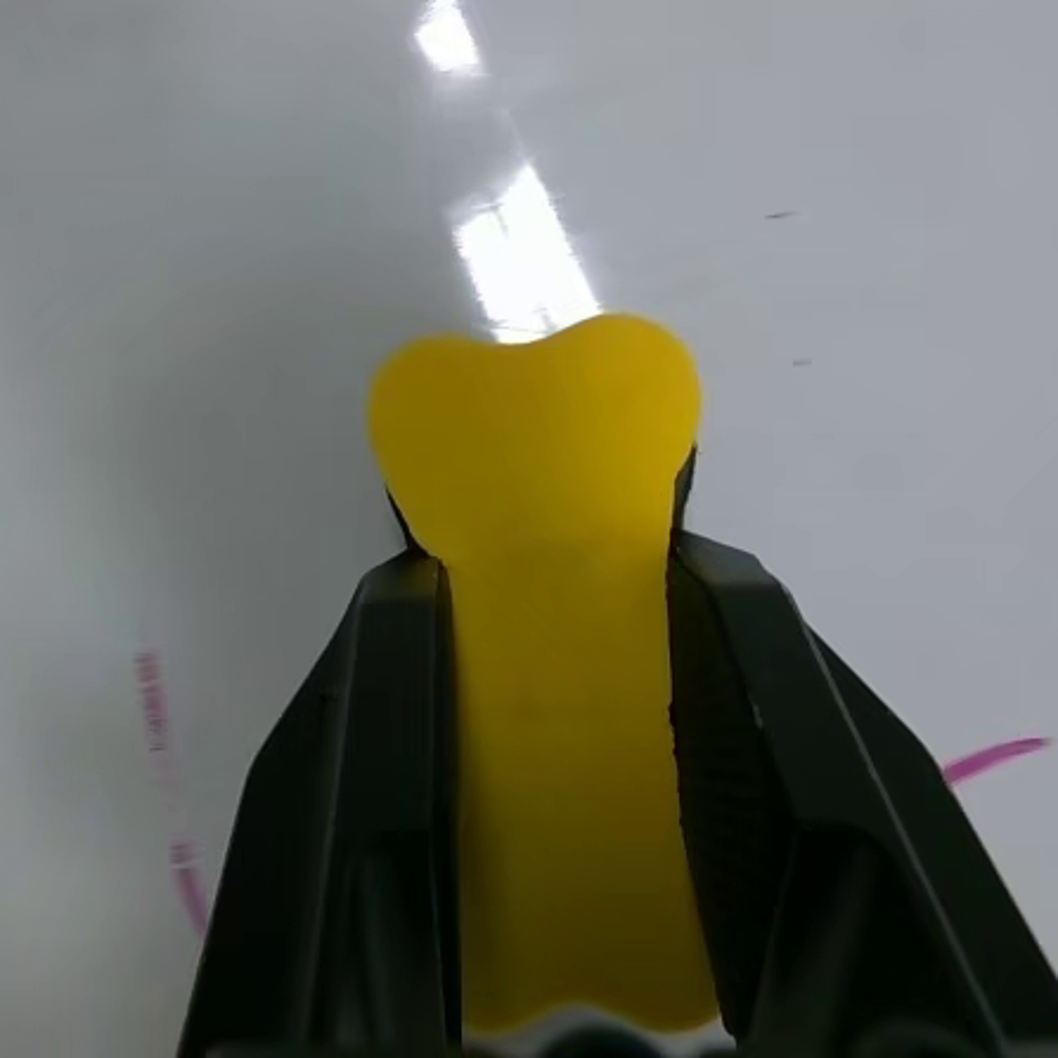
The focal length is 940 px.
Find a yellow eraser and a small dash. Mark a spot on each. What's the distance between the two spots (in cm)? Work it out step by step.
Yellow eraser: at (531, 431), depth ≈ 9.1 cm
Small dash: at (995, 756), depth ≈ 11.1 cm
Offset across the image ≈ 6.8 cm
Depth offset = 11.1 - 9.1 = 2.0 cm
Straight-line distance = sqrt(offset across the image^2 + depth offset^2) = sqrt(6.8^2 + 2.0^2) = 7.1 cm
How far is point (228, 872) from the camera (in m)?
0.060
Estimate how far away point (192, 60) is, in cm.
12.7
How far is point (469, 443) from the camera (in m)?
0.091
